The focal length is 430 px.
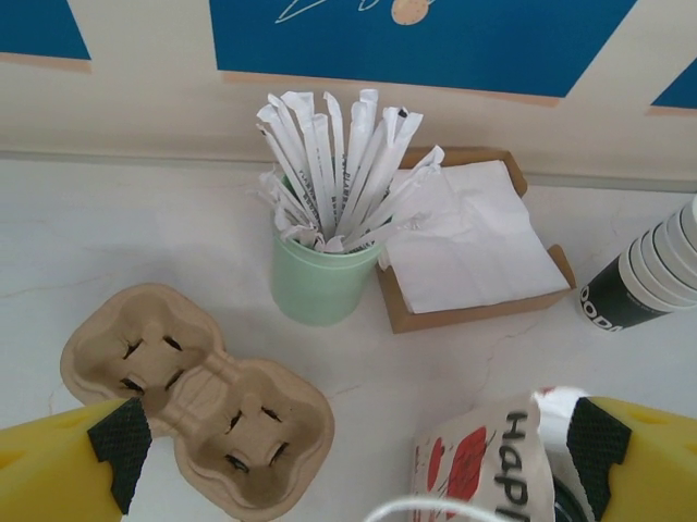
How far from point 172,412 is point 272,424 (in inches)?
3.28

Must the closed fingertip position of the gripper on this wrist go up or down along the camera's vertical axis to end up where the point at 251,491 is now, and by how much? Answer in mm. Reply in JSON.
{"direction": "down", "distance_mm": 137}

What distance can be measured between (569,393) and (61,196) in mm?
546

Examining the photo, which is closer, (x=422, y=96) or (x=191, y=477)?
(x=191, y=477)

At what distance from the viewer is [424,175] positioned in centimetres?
33.4

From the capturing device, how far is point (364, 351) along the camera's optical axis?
0.462m

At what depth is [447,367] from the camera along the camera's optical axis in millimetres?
469

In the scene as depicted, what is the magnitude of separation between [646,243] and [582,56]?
0.728 ft

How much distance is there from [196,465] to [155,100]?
389mm

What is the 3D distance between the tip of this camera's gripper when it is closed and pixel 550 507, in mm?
127

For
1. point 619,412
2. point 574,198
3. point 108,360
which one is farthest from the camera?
point 574,198

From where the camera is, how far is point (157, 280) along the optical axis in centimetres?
46.4

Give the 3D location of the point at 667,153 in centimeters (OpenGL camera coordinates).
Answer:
(48.2, 16.2, -64.3)

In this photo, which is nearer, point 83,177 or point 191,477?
point 191,477

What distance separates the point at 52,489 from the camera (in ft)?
0.221

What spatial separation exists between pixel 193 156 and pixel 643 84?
57.1 centimetres

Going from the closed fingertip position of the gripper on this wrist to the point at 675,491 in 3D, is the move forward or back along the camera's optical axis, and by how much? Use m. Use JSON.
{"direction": "back", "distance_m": 0.029}

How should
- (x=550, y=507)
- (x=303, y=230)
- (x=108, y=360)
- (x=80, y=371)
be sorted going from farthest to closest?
(x=108, y=360)
(x=80, y=371)
(x=303, y=230)
(x=550, y=507)

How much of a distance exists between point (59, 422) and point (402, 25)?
0.453 meters

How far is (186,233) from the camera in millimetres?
497

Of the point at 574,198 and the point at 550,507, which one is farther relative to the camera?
the point at 574,198

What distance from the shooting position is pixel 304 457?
0.325m

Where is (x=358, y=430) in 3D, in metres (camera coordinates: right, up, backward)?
(0.009, -0.168, -0.422)

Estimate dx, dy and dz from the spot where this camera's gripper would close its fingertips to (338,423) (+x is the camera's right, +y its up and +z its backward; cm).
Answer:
(-1.3, -12.6, -32.8)

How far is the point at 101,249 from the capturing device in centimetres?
47.0

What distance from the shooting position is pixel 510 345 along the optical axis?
0.494 meters

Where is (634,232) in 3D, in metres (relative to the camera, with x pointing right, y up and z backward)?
(0.412, 0.041, -0.613)
